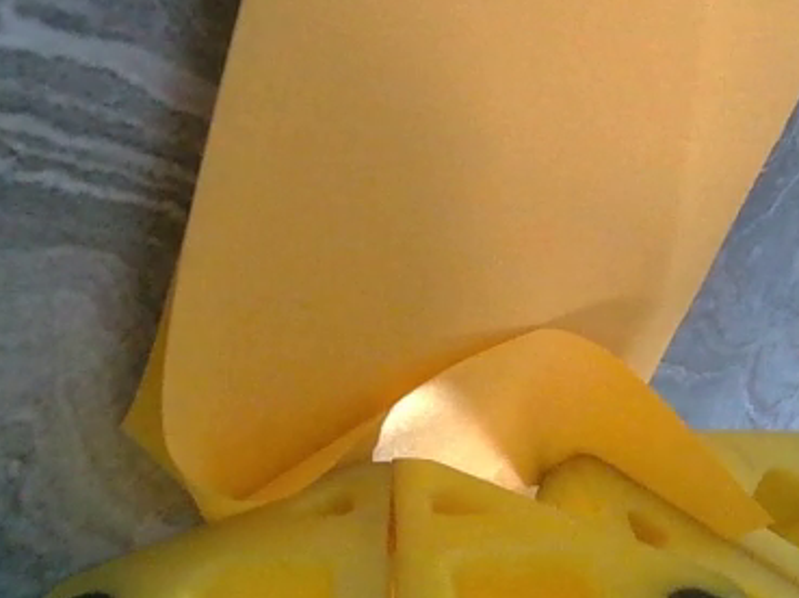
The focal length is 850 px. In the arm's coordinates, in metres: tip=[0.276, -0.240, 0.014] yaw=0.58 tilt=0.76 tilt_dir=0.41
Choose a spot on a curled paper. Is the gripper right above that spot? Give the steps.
Curled paper: pixel (538, 37)
Going straight down, the gripper lands at: (376, 498)
Offset right in the picture ≈ 0.019 m
Offset up in the picture ≈ 0.049 m
Picture right, in the arm's axes = (cos(yaw), sin(yaw)) = (cos(0.58), sin(0.58)) = (0.836, 0.548)
Picture up, in the arm's axes = (-sin(yaw), cos(yaw)) = (-0.548, 0.836)
Move = offset right × picture right + offset up × picture up = 0.019 × (0.836, 0.548) + 0.049 × (-0.548, 0.836) = (-0.011, 0.051) m
Goal = tip + move = (0.276, -0.240) + (-0.011, 0.051) = (0.265, -0.189) m
Distance to move = √((-0.011)² + 0.051²) = 0.052 m
Lined up (within 0.02 m)? 0.052 ≥ 0.02, so no
